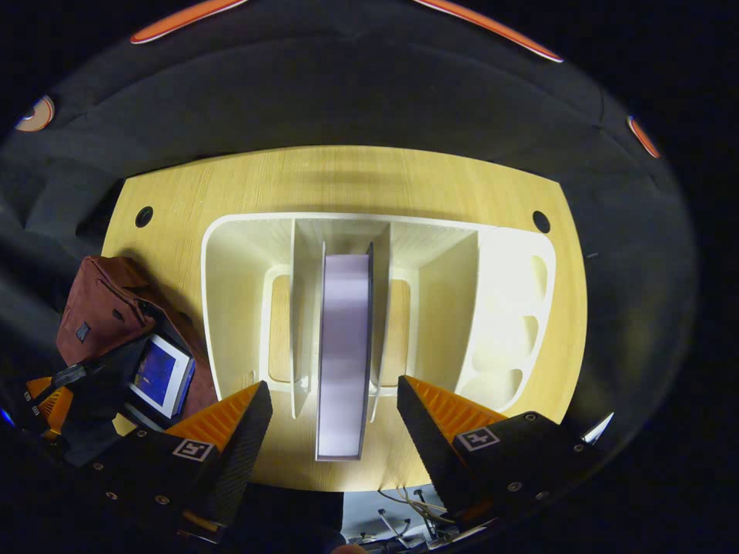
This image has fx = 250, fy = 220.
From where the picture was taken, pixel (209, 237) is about one hundred eighty-eight millimetres away.
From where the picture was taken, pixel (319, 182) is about three hundred ninety-one millimetres away.
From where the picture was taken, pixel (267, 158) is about three hundred ninety-four millimetres away.
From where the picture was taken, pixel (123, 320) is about two hundred thirty millimetres away.
